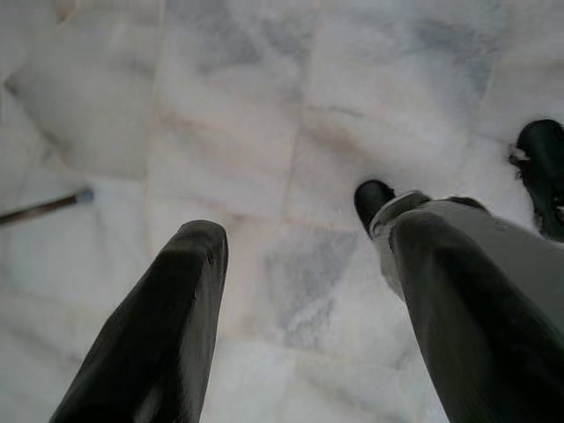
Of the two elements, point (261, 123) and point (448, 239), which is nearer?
point (448, 239)

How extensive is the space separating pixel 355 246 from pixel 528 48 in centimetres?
40.1

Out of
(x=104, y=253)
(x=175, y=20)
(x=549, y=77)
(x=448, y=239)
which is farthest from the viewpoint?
(x=104, y=253)

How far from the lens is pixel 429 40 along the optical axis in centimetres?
55.5

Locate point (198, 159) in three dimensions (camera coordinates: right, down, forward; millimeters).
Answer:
(-155, -94, 642)

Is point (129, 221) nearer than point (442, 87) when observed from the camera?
No

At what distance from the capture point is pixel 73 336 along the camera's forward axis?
2.609 feet

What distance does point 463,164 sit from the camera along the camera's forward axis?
0.57 m

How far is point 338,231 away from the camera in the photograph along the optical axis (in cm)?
62.2

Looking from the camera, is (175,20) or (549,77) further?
(175,20)

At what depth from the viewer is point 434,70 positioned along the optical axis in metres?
0.56

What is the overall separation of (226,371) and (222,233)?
68.8cm

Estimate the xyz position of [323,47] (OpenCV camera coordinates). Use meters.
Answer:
(0.063, -0.268, 0.581)

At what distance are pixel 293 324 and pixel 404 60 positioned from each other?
0.49m

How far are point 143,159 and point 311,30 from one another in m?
0.37

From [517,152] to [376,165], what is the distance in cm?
21.6

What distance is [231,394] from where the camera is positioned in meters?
0.71

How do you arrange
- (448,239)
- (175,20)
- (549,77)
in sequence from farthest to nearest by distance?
1. (175,20)
2. (549,77)
3. (448,239)

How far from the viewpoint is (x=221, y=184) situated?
643 millimetres

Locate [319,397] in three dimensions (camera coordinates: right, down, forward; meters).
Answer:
(0.066, 0.355, 0.681)

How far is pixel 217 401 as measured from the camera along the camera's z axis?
719 mm

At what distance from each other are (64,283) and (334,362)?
23.29 inches

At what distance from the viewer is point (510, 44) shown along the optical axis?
537 mm
